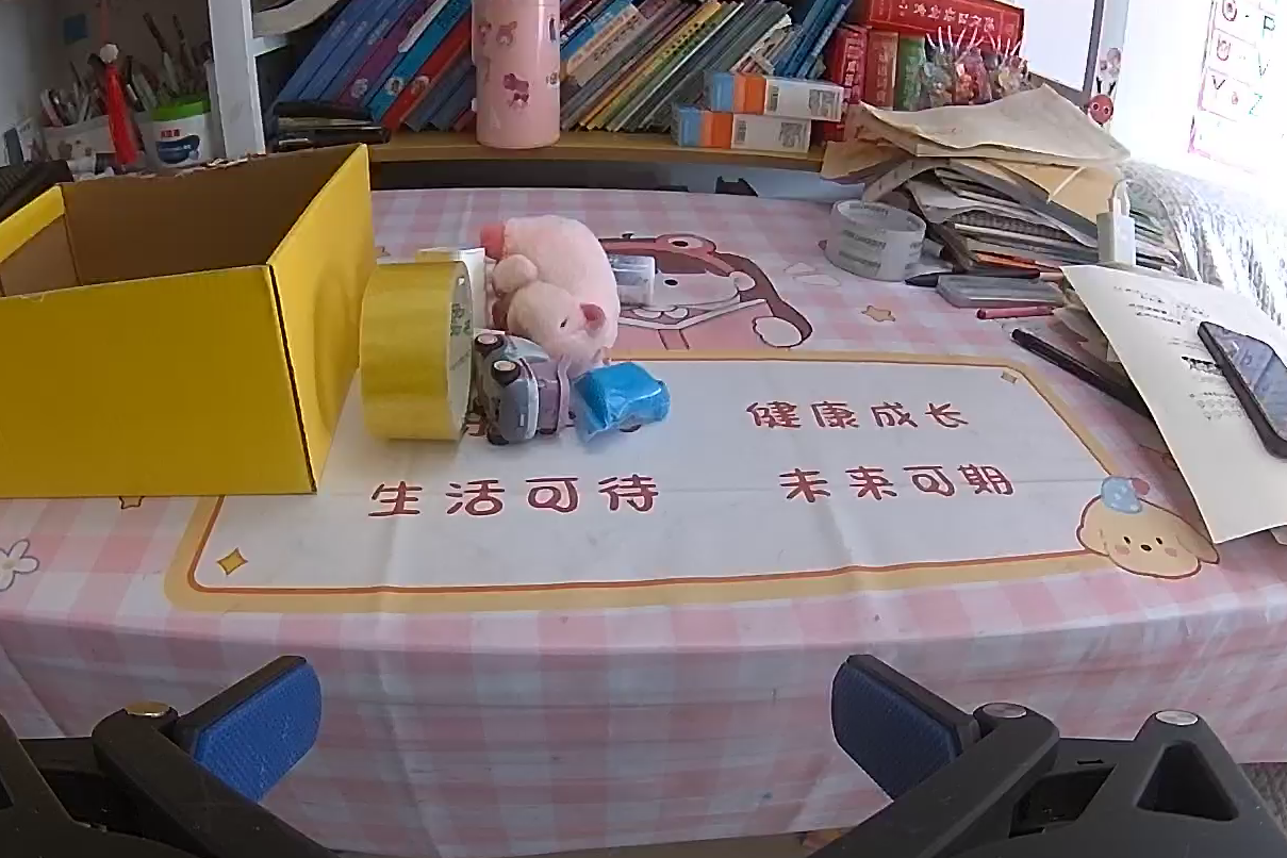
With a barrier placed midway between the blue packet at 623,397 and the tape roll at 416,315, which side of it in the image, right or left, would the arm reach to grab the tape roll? left
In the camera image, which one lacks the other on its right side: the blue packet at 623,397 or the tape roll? the blue packet
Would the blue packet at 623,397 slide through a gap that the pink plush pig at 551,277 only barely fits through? yes
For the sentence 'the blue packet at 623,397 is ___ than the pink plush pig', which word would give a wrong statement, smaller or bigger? bigger
